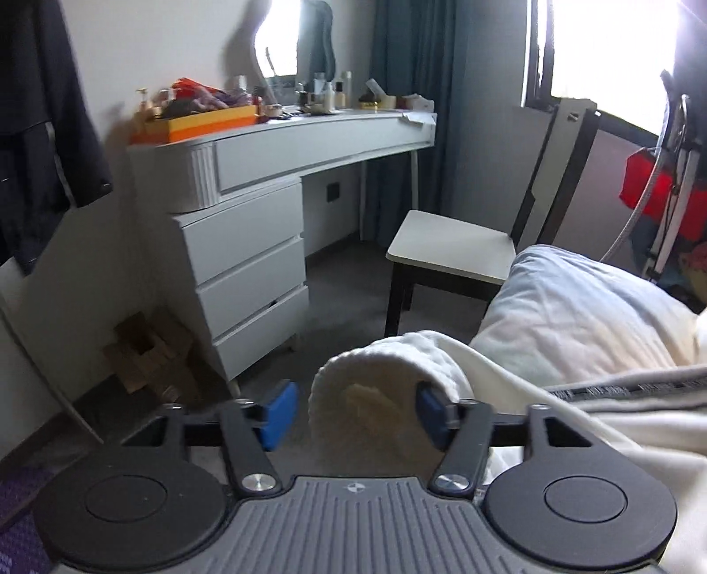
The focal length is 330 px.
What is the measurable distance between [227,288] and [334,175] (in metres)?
0.902

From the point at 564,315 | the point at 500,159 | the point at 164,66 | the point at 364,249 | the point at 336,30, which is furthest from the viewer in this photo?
the point at 364,249

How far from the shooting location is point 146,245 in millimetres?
836

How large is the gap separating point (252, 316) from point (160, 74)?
78.9 cm

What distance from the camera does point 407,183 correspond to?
1.476 meters

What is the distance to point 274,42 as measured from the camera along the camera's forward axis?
883mm

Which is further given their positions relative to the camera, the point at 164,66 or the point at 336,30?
the point at 336,30

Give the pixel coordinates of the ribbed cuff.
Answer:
(380, 375)

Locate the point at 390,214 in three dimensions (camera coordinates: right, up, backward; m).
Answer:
(0.166, 0.466, -1.614)

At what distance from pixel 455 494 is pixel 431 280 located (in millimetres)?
899

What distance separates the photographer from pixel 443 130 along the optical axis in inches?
51.12

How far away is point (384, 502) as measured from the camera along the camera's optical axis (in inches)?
2.15

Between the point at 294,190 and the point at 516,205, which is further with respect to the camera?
the point at 516,205

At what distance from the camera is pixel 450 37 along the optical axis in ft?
3.412

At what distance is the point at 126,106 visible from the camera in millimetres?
611

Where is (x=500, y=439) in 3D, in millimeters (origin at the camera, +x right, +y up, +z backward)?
(44, -40, -88)

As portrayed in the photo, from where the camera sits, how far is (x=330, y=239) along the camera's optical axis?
1632 millimetres

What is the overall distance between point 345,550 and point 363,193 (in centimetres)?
168.4
